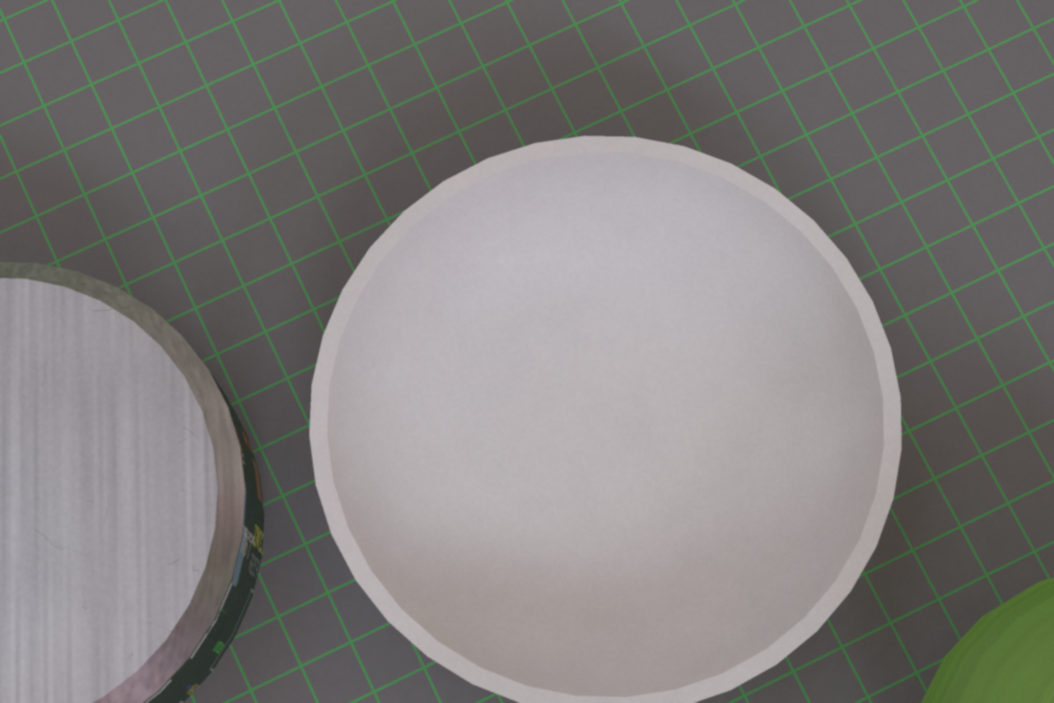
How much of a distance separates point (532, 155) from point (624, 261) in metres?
0.030

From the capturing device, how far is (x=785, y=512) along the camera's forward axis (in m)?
0.378

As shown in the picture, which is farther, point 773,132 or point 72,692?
point 773,132

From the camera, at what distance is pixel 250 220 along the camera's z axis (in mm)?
400

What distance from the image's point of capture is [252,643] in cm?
38.1

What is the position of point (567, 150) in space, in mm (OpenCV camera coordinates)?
(7, -36, 374)

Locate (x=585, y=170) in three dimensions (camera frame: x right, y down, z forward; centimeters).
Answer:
(1.0, -3.2, 38.0)

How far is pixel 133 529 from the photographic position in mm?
351

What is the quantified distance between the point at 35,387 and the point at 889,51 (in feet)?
0.567

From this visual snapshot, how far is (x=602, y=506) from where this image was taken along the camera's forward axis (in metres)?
0.383

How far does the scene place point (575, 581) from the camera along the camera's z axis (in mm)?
380

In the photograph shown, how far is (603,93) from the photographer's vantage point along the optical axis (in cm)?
40.6

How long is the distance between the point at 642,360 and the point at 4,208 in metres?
0.124

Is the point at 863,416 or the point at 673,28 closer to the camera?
the point at 863,416

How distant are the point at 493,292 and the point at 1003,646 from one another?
114mm

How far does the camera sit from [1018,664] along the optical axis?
326mm
